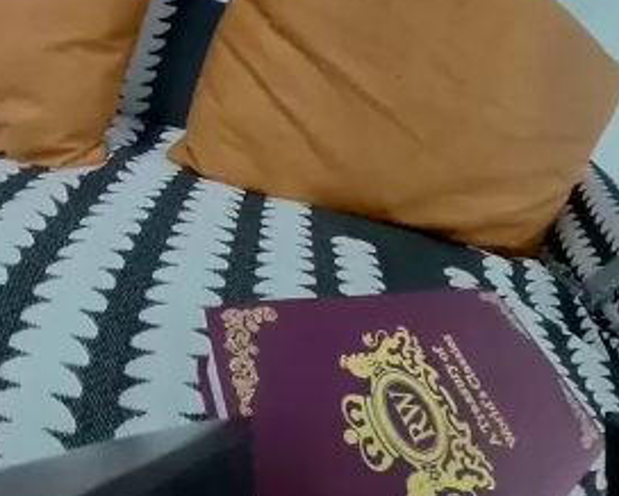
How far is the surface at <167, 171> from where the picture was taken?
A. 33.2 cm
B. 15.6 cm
A
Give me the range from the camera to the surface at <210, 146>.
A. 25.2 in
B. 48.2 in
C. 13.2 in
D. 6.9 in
C
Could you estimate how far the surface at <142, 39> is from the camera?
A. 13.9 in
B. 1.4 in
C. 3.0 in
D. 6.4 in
A
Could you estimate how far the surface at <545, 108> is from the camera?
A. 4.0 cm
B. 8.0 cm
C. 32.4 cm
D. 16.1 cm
C
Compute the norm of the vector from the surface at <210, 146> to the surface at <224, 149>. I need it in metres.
0.014 m
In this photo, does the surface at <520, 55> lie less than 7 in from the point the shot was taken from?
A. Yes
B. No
B
